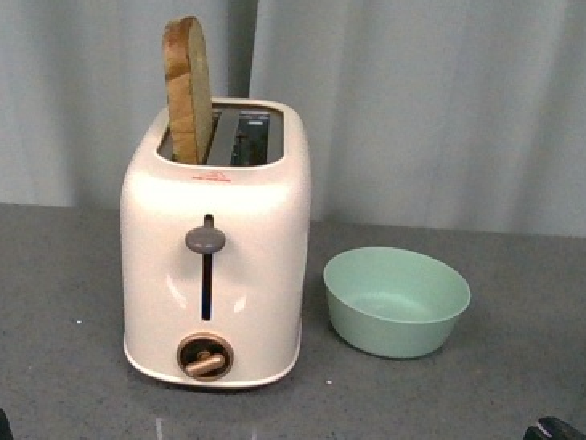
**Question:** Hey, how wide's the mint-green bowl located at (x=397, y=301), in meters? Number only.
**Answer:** 0.115

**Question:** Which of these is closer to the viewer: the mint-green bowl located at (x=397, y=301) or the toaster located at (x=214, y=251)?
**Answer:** toaster

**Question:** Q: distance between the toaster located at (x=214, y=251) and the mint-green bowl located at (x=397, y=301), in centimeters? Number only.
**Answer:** 26.4

